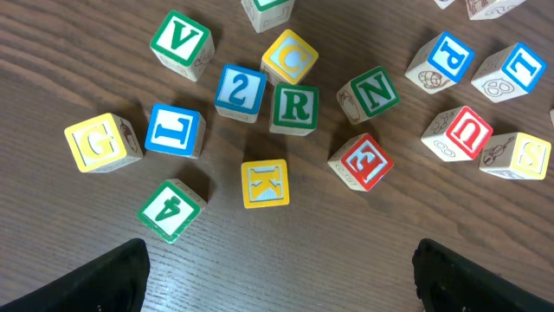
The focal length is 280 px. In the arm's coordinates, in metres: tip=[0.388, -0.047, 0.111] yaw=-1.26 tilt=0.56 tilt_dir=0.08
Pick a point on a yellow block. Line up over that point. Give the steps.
Yellow block: at (264, 173)
Where the gripper would land: (255, 215)
Gap right in the image ≈ 0.004 m
Gap up in the image ≈ 0.030 m
Image right, in the arm's axes = (cos(yaw), sin(yaw)) = (cos(-1.26), sin(-1.26)) = (0.306, -0.952)
Image up, in the arm's axes = (-sin(yaw), cos(yaw)) = (0.952, 0.306)
Move = gap right × image right + gap up × image up = 0.004 × (0.306, -0.952) + 0.030 × (0.952, 0.306) = (0.030, 0.005) m
Goal = tip + move = (0.388, -0.047) + (0.030, 0.005) = (0.418, -0.042) m
Distance to move = √(0.030² + 0.005²) = 0.030 m
Lined up already (within 0.02 m)? 0.030 ≥ 0.02, so no
